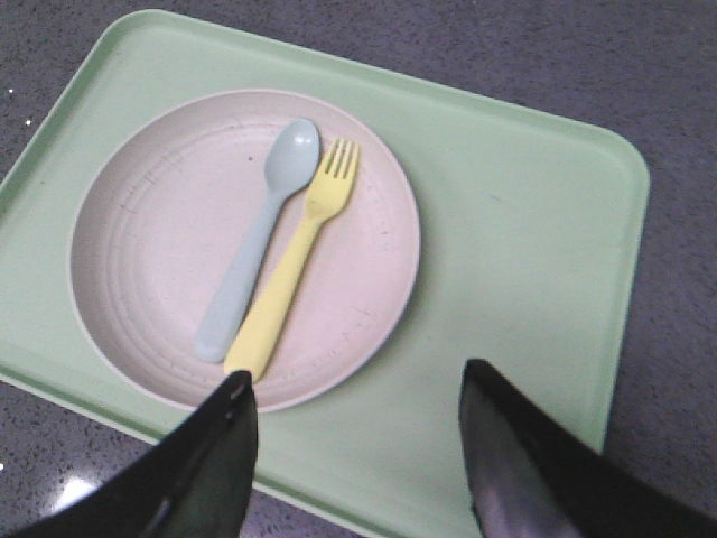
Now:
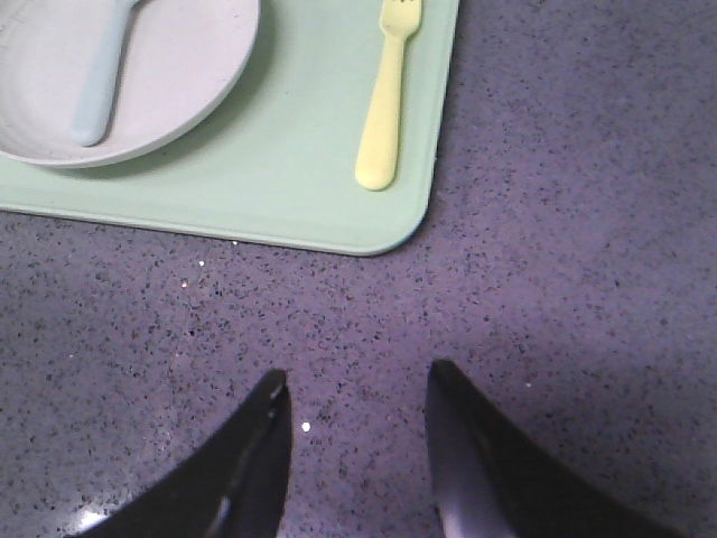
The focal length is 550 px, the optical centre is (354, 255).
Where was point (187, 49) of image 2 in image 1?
[328, 260]
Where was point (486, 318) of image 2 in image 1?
out of view
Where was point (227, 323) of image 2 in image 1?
out of view
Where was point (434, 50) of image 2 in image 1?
[594, 319]
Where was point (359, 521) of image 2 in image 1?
out of view
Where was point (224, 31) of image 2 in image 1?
[369, 245]
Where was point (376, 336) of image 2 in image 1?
out of view
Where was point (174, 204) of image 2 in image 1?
[294, 453]
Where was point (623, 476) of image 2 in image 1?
out of view
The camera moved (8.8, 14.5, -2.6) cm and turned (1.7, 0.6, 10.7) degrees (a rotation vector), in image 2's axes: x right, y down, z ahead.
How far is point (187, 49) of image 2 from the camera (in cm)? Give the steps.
In image 1: (328, 260)
Lens distortion: small
Corrected for the turn = (328, 260) rotated by (-1.7, -0.6, -10.7) degrees = (325, 282)
Shift in y = 282 - 49 = 233 px
Pixels from centre = 282 - 255 = 27 px
Depth = (focal length × move down - pixels from centre × move ahead) / shift = (550 × 14.5 - 27 × (-2.6)) / 233 = (7975 - (-70.2)) / 233 = 8045.2 / 233 = 34.5 cm
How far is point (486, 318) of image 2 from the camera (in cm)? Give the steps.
In image 1: out of view, so can't triangulate
Depth ≈ 27.4 cm
